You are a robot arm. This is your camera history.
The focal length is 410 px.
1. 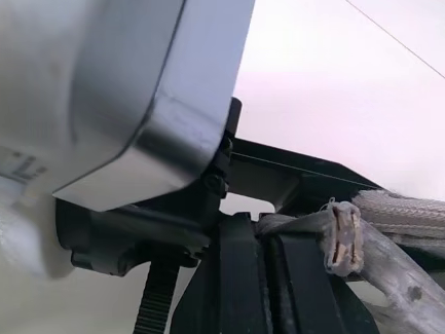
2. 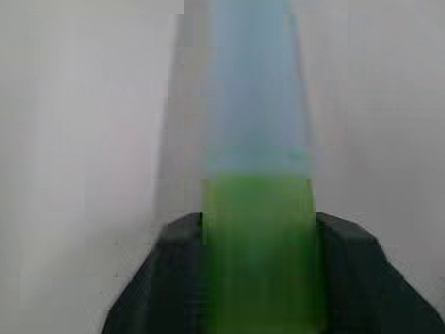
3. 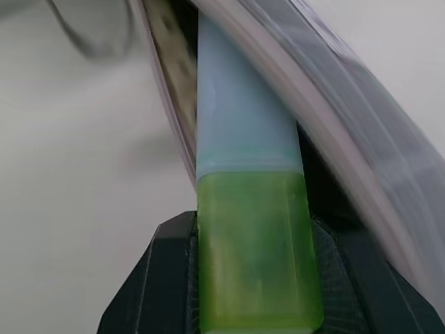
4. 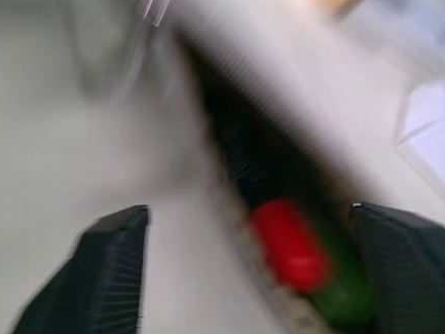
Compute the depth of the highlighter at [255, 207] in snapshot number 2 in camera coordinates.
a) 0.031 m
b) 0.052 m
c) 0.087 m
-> c
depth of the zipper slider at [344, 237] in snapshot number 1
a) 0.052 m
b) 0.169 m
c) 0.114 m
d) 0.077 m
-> d
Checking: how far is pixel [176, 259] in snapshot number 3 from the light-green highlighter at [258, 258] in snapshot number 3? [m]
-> 0.019 m.
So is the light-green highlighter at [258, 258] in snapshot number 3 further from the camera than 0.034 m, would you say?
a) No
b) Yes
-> b
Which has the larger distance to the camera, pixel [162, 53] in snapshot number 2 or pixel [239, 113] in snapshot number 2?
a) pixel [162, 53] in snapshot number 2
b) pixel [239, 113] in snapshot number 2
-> a
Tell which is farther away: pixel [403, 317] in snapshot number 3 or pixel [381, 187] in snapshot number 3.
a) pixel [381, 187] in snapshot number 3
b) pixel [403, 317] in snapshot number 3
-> a
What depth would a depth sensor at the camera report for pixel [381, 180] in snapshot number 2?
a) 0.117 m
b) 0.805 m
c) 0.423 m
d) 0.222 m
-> a
